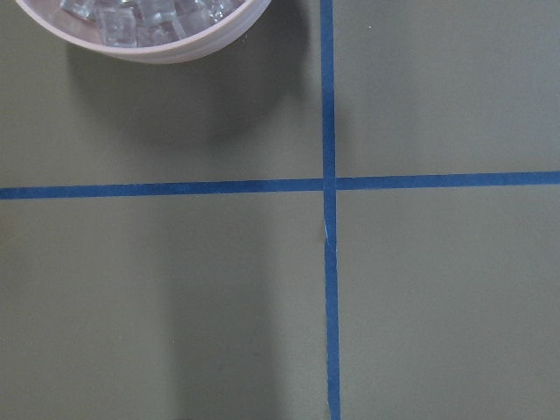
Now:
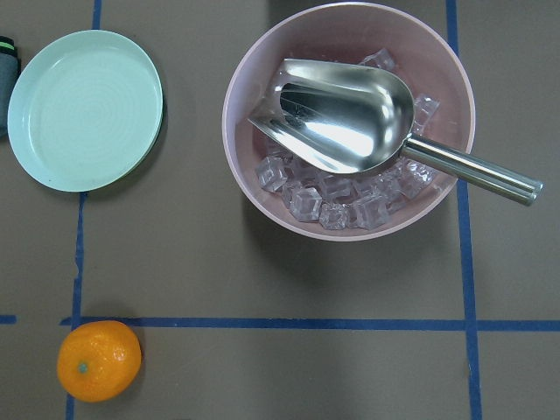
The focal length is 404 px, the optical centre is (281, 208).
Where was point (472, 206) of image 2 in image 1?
[338, 45]
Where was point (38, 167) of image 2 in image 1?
out of view
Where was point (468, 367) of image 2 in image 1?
[325, 230]
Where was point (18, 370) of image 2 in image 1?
out of view
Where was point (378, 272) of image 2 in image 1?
[227, 127]
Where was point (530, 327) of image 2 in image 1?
[394, 184]
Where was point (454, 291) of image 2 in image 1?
[313, 146]
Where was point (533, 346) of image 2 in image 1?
[396, 205]
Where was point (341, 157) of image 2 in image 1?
out of view
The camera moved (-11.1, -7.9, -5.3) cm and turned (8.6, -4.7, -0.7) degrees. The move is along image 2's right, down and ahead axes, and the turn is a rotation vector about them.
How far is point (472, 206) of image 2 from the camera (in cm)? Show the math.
In image 1: (338, 45)
Lens distortion: small
With the camera's turn undone = (338, 45) rotated by (-8.6, 4.7, 0.7) degrees = (370, 111)
Parallax in x = 370 - 472 = -102 px
Pixels from centre = 370 - 281 = 89 px
Depth = (focal length * move right - pixels from centre * move ahead) / parallax = (404 * (-11.1) - 89 * (-5.3)) / (-102) = (-4484.4 - (-471.7)) / (-102) = -4012.7 / (-102) = 39.3 cm
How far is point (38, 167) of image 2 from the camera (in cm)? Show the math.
In image 1: out of view, so can't triangulate
Depth: about 45.5 cm
